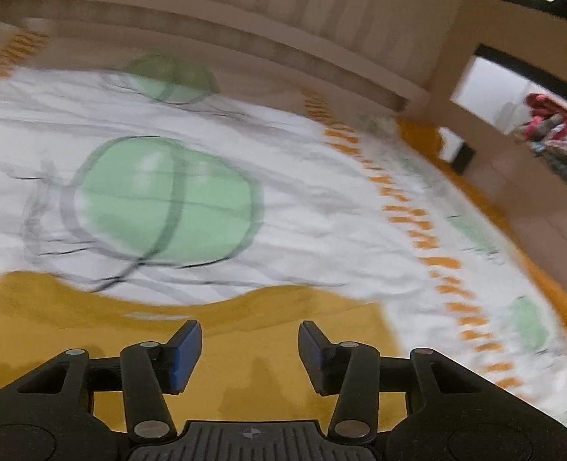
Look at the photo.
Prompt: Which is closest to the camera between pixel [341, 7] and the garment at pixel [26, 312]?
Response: The garment at pixel [26, 312] is closer to the camera.

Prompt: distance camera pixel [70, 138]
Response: It's roughly 37.2 centimeters from the lens.

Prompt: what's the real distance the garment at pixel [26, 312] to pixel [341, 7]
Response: Straight line: 118.9 centimeters.

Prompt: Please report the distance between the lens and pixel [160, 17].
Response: Roughly 84.4 centimeters from the viewpoint.

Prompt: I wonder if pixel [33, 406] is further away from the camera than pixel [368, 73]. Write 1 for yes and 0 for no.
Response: 0

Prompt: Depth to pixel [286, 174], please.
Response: Depth: 53.4 centimeters.

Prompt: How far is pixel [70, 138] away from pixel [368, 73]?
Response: It's about 102.0 centimeters.

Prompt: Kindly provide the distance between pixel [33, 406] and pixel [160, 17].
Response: The distance is about 109.9 centimeters.

